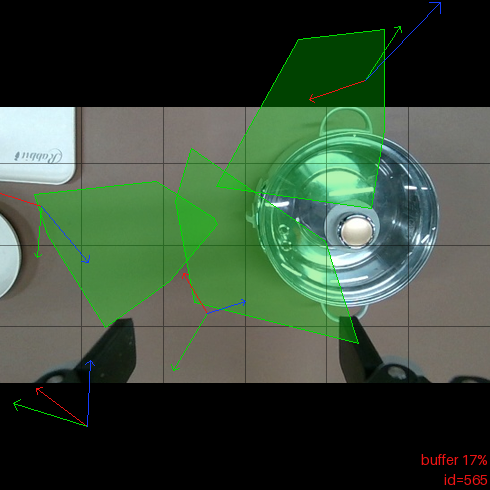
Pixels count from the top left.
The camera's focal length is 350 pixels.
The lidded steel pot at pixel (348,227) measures 9.7 inches across.
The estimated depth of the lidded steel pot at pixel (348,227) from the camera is 16.6 inches.
